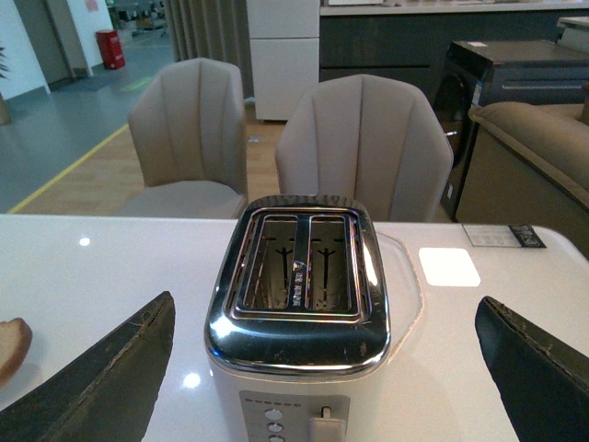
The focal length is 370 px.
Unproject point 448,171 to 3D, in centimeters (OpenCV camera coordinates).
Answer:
(43.1, -15.0, 102.2)

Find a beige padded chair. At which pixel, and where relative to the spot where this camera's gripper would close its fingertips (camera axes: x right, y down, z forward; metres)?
(363, 148), offset (0.204, -0.257, 1.021)

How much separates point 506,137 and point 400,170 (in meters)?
0.637

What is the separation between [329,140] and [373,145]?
13.4cm

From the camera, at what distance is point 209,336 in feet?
0.959

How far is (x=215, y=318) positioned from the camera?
30.4 centimetres

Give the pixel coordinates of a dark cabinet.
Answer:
(405, 47)

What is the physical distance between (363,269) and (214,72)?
1.216 metres

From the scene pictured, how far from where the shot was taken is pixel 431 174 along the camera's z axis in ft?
3.409

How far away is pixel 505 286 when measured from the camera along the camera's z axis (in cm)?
59.6

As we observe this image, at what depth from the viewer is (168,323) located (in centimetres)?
9.7

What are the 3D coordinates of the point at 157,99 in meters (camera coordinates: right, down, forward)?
(-0.521, -0.477, 1.387)

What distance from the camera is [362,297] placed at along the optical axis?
31.8 centimetres

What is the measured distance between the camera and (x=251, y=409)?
0.969 feet

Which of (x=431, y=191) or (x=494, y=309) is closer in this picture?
(x=494, y=309)

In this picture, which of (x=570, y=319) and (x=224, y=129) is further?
(x=224, y=129)

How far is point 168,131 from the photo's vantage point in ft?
4.733

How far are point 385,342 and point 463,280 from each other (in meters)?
0.387

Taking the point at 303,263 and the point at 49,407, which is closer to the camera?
the point at 49,407
